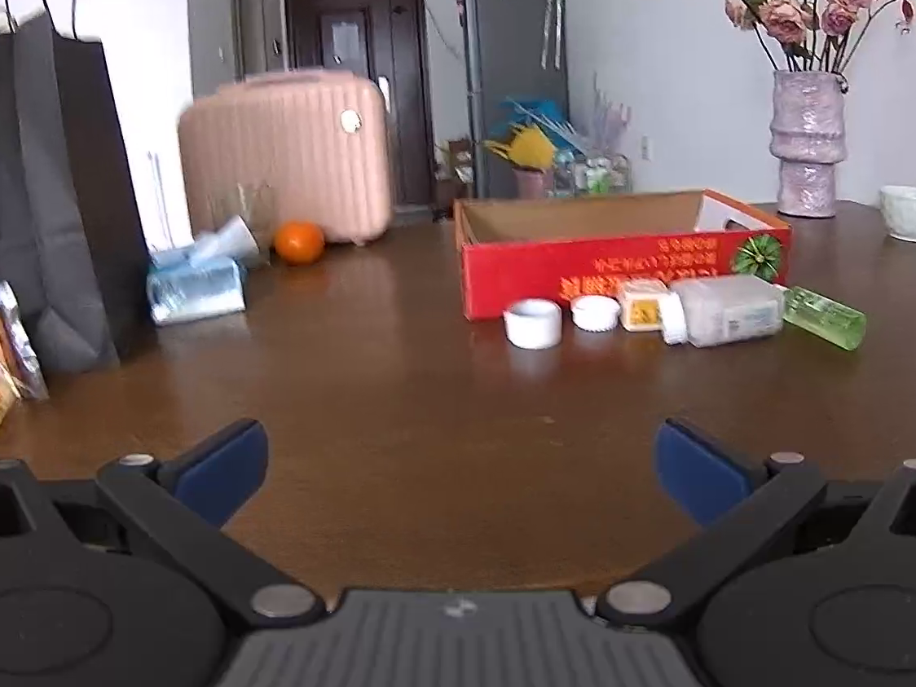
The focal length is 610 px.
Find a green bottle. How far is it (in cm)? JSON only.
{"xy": [826, 319], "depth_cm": 43.2}
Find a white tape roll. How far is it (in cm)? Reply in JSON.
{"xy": [532, 322], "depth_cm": 48.0}
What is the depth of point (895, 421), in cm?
31.5
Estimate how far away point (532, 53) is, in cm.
326.6
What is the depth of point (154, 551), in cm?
6.9
